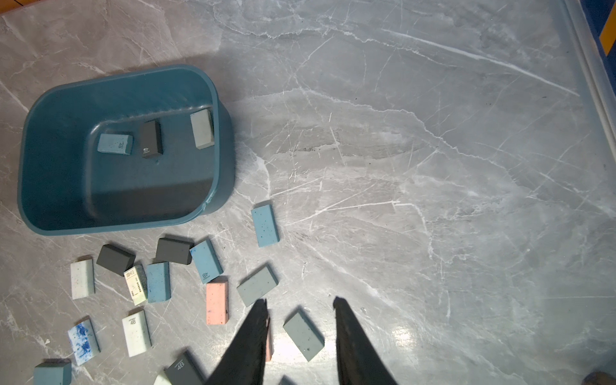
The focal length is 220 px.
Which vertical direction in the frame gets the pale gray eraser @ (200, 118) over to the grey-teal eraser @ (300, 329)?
down

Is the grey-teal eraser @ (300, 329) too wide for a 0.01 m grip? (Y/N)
Y.

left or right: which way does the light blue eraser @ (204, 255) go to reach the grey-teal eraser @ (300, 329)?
right

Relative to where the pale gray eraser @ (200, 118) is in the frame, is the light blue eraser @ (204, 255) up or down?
down

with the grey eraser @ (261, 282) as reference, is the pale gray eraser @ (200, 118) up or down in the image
up

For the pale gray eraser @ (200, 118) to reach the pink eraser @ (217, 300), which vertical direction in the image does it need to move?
down

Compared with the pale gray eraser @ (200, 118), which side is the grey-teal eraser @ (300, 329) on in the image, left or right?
right

